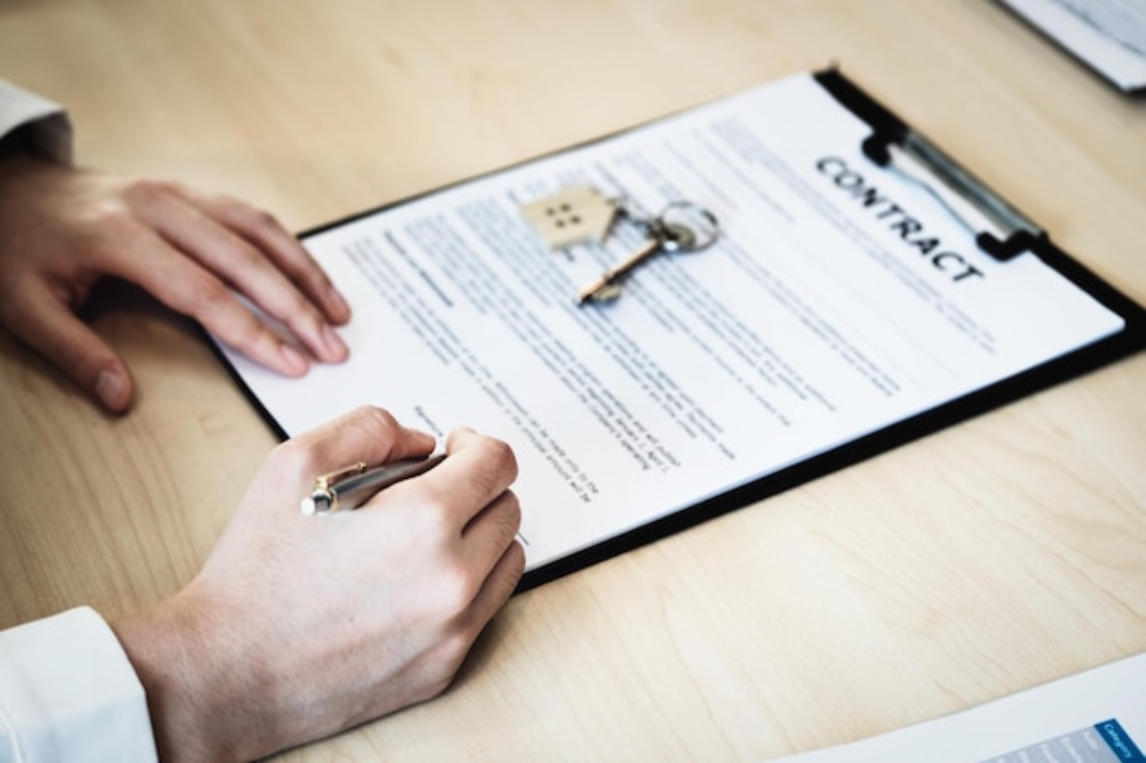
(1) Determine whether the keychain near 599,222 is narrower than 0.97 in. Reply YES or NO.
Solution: NO
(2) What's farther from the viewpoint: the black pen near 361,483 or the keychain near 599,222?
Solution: The keychain
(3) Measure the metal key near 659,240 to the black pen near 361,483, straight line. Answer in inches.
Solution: Roughly 8 in
